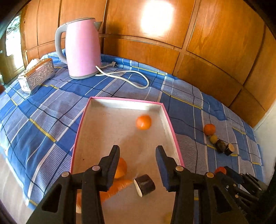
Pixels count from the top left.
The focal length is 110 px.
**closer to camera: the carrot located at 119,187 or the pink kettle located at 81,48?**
The carrot

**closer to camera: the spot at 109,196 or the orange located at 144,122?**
The spot at 109,196

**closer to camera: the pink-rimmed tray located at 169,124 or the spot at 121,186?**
The spot at 121,186

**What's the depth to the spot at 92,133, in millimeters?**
205 millimeters

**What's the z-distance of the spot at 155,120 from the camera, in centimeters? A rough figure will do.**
26 centimeters

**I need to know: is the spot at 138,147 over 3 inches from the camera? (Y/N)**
Y

